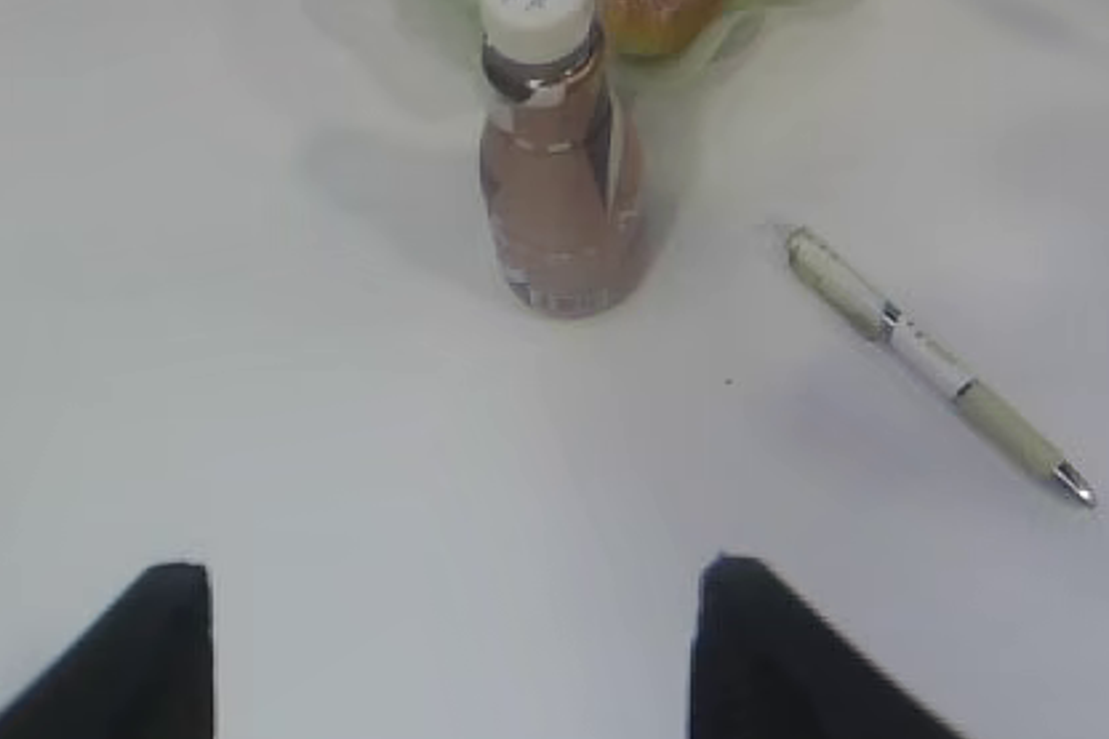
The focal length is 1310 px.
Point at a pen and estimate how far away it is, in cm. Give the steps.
Position in the image: (883, 324)
Endpoints: (788, 240), (1093, 506)
Apparent size = √((1093 - 788)² + (506 - 240)²) = 405 px
Real size ≈ 13.7 cm
Depth = focal length · real size / apparent size = 1310 · 13.7 / 405 = 44.3 cm
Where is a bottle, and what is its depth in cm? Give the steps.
Position in the image: (563, 158)
Endpoints: (483, 130), (627, 130)
Apparent size = 627 - 483 = 144 px
Real size ≈ 4.7 cm
Depth = focal length · real size / apparent size = 1310 · 4.7 / 144 = 42.8 cm
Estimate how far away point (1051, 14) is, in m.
0.528
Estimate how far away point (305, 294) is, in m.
0.533
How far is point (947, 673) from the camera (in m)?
0.427
